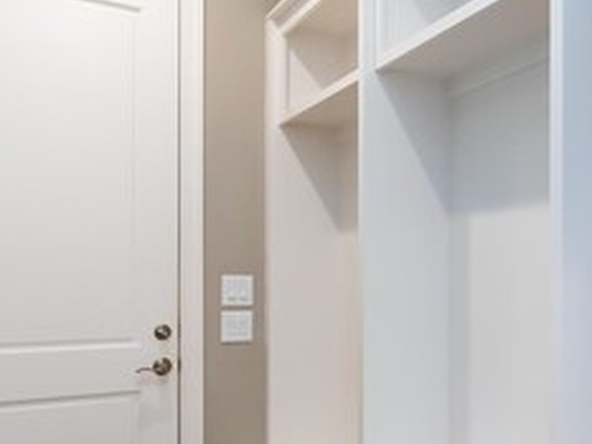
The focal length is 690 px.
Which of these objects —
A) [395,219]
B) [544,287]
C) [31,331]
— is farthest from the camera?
[31,331]

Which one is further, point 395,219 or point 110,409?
point 110,409

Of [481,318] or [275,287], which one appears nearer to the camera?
[481,318]

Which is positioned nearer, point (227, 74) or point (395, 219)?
point (395, 219)

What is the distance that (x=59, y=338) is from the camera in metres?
2.51

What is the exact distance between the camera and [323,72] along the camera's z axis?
2840 millimetres

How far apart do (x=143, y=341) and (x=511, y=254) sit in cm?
140

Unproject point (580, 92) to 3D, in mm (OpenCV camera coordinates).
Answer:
(529, -240, 1219)

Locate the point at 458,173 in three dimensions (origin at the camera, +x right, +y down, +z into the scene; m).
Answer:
(0.49, -0.14, 2.01)

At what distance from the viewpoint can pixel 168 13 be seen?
8.93 feet

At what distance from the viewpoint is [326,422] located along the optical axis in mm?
2758

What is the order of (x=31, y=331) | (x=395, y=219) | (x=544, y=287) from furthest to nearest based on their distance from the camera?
(x=31, y=331), (x=395, y=219), (x=544, y=287)

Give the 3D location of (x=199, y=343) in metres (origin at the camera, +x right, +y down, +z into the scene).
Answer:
(-0.32, 0.46, 2.64)

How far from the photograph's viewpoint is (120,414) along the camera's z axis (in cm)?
254

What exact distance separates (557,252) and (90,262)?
1.78 metres

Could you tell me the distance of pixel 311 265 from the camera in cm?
280

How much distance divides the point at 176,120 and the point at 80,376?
955 millimetres

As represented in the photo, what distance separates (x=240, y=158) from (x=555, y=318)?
176 centimetres

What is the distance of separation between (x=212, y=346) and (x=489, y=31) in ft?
5.21

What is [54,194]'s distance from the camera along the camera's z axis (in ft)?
8.31

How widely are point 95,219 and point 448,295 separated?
1261mm

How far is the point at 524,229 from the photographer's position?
1.72 meters

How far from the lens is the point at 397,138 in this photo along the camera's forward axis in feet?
6.55
